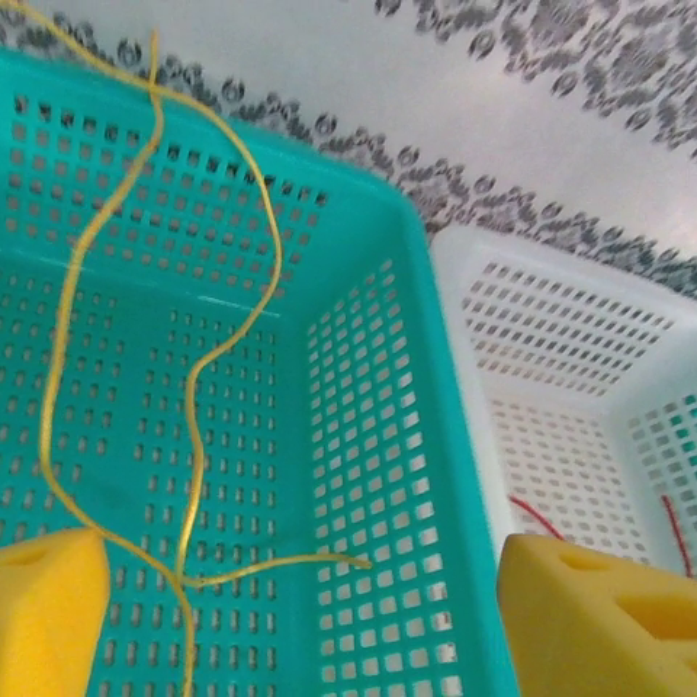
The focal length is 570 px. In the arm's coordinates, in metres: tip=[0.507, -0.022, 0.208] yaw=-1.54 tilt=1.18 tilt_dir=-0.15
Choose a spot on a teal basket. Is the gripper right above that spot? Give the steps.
Teal basket: pixel (334, 427)
Going straight down, the gripper lands: below the image
Error right in the image ≈ 0.085 m
Error up in the image ≈ 0.131 m
Image right, in the arm's axes = (cos(yaw), sin(yaw)) = (cos(-1.54), sin(-1.54)) = (0.031, -1.000)
Image up, in the arm's axes = (-sin(yaw), cos(yaw)) = (1.000, 0.031)
Move = error right × image right + error up × image up = 0.085 × (0.031, -1.000) + 0.131 × (1.000, 0.031) = (0.134, -0.081) m
New position = tip + move = (0.507, -0.022) + (0.134, -0.081) = (0.641, -0.103) m
Distance to move = √(0.134² + (-0.081)²) = 0.157 m
Lined up (within 0.02 m)? 0.157 ≥ 0.02, so no
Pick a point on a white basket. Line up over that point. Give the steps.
White basket: pixel (616, 398)
Going straight down, the gripper lands: below the image
Error right in the image ≈ 0.331 m
Error up in the image ≈ 0.220 m
Image right, in the arm's axes = (cos(yaw), sin(yaw)) = (cos(-1.54), sin(-1.54)) = (0.031, -1.000)
Image up, in the arm's axes = (-sin(yaw), cos(yaw)) = (1.000, 0.031)
Move = error right × image right + error up × image up = 0.331 × (0.031, -1.000) + 0.220 × (1.000, 0.031) = (0.230, -0.324) m
New position = tip + move = (0.507, -0.022) + (0.230, -0.324) = (0.737, -0.346) m
Distance to move = √(0.230² + (-0.324)²) = 0.397 m
Lined up before the move (within 0.02 m)? 0.397 ≥ 0.02, so no
